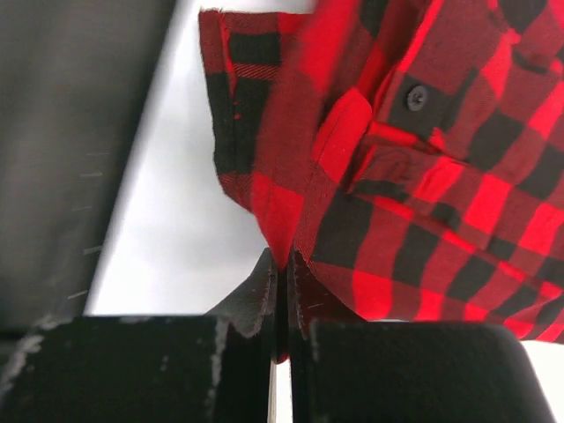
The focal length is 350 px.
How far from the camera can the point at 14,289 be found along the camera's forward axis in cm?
15.6

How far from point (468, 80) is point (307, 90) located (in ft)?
0.340

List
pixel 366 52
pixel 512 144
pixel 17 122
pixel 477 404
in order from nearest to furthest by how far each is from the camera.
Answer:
pixel 477 404, pixel 17 122, pixel 366 52, pixel 512 144

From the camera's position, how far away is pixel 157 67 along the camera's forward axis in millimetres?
152

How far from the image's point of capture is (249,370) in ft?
0.168

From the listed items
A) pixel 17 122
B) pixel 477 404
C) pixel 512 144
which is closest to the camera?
pixel 477 404

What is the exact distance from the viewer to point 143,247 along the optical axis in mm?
175

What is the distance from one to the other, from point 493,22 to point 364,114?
9.6 centimetres

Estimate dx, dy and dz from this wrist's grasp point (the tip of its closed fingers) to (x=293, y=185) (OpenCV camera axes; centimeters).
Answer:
(0.5, -2.6, 0.6)

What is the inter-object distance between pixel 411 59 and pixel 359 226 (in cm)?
9.5

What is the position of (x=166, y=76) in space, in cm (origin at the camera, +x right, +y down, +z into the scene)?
(-5.2, -5.8, 15.4)

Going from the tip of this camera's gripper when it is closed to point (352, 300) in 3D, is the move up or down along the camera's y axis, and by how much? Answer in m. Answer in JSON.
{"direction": "down", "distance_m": 0.041}

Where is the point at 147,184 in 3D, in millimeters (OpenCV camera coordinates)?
(-65, -10, 166)

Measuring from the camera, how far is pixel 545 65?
0.737 ft

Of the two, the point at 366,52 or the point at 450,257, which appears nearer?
the point at 366,52

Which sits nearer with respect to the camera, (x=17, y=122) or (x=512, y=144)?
(x=17, y=122)

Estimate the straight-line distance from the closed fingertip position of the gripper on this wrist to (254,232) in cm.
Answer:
5.0

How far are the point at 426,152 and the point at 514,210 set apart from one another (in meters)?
0.108

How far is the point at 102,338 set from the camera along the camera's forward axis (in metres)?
0.034

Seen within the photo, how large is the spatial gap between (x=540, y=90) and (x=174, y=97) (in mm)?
233

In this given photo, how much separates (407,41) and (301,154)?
0.083 m

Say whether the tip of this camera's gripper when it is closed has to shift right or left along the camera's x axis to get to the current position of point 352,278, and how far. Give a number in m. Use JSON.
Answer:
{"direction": "right", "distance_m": 0.044}

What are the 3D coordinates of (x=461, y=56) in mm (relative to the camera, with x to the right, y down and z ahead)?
(98, -82, 190)

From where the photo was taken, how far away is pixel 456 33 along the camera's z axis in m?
0.184

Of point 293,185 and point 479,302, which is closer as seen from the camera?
point 293,185

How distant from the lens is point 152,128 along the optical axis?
0.159 metres

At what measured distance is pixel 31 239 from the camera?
0.495 ft
